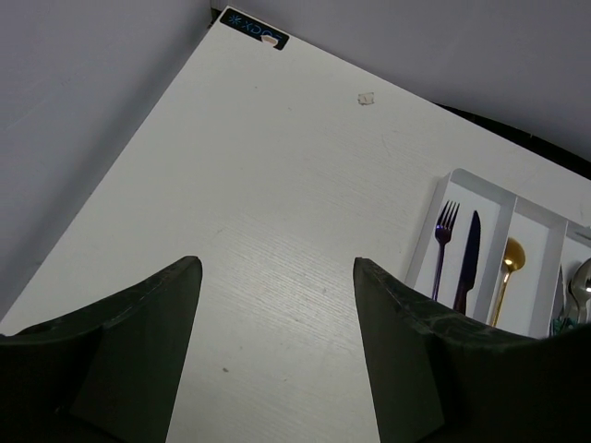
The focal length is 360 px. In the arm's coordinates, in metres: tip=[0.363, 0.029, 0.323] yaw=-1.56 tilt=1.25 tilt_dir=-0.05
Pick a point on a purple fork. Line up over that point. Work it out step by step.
Purple fork: at (446, 221)
Going straight down, the gripper lands at: (238, 327)
Gap right in the image ~ 0.283 m
Gap up in the image ~ 0.150 m
Image right, in the arm's axes = (cos(yaw), sin(yaw)) = (cos(-1.56), sin(-1.56)) = (0.011, -1.000)
Image up, in the arm's axes = (-sin(yaw), cos(yaw)) = (1.000, 0.011)
Move = gap right * image right + gap up * image up = 0.283 * (0.011, -1.000) + 0.150 * (1.000, 0.011) = (0.153, -0.281) m
New position = tip + move = (0.363, 0.029) + (0.153, -0.281) = (0.516, -0.252) m
Distance to move = sqrt(0.153**2 + (-0.281)**2) = 0.320 m
Lined up already (within 0.02 m)? 0.320 >= 0.02, so no
